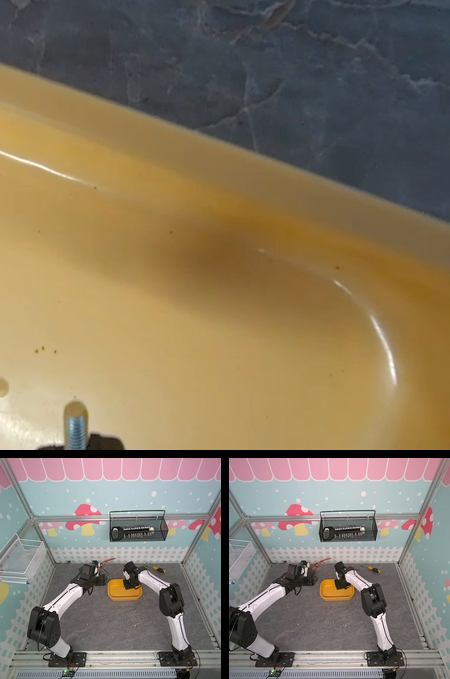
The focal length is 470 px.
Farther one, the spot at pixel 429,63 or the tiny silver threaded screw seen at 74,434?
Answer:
the spot at pixel 429,63
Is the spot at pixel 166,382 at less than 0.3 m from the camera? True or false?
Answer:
true
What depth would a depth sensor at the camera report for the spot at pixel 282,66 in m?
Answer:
around 0.138 m
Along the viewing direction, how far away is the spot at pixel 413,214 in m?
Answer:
around 0.152 m
